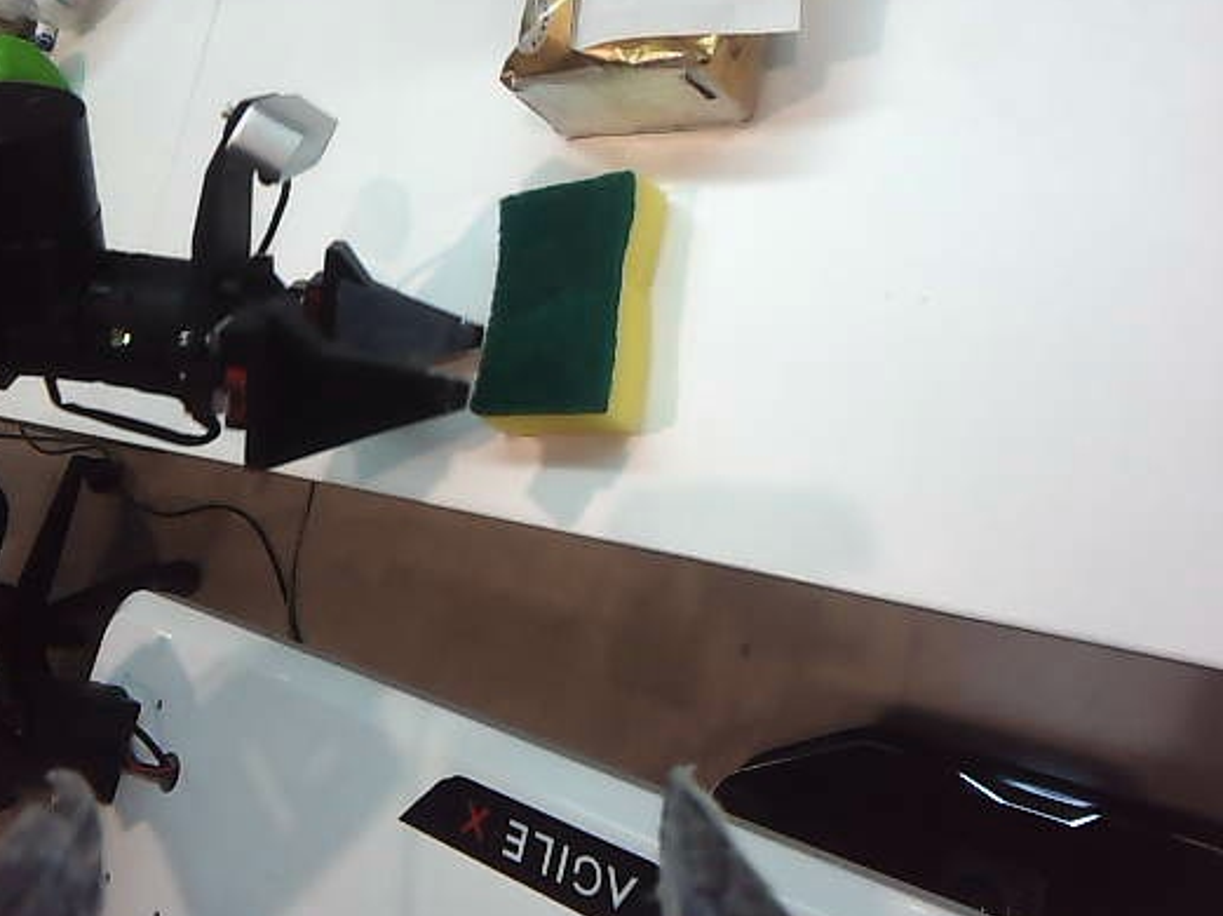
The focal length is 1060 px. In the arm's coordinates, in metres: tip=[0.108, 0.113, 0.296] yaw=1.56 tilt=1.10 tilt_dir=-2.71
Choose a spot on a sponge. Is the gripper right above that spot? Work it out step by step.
Sponge: at (562, 367)
Where the gripper would land: (1121, 826)
Offset right in the image ≈ -0.162 m
Offset up in the image ≈ 0.164 m
Image right, in the arm's axes = (cos(yaw), sin(yaw)) = (cos(1.56), sin(1.56)) = (0.011, 1.000)
Image up, in the arm's axes = (-sin(yaw), cos(yaw)) = (-1.000, 0.011)
Move = offset right * image right + offset up * image up = -0.162 * (0.011, 1.000) + 0.164 * (-1.000, 0.011) = (-0.166, -0.160) m
Goal = tip + move = (0.108, 0.113) + (-0.166, -0.160) = (-0.058, -0.047) m
Length of the move = sqrt((-0.166)^2 + (-0.160)^2) = 0.231 m
Lined up (within 0.02 m)? 0.231 >= 0.02, so no
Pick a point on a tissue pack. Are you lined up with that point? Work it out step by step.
Tissue pack: at (637, 85)
Where the gripper would land: (1121, 826)
Offset right in the image ≈ -0.113 m
Offset up in the image ≈ 0.269 m
Image right, in the arm's axes = (cos(yaw), sin(yaw)) = (cos(1.56), sin(1.56)) = (0.011, 1.000)
Image up, in the arm's axes = (-sin(yaw), cos(yaw)) = (-1.000, 0.011)
Move = offset right * image right + offset up * image up = -0.113 * (0.011, 1.000) + 0.269 * (-1.000, 0.011) = (-0.270, -0.110) m
Goal = tip + move = (0.108, 0.113) + (-0.270, -0.110) = (-0.162, 0.003) m
Length of the move = sqrt((-0.270)^2 + (-0.110)^2) = 0.292 m
Lined up (within 0.02 m)? 0.292 >= 0.02, so no
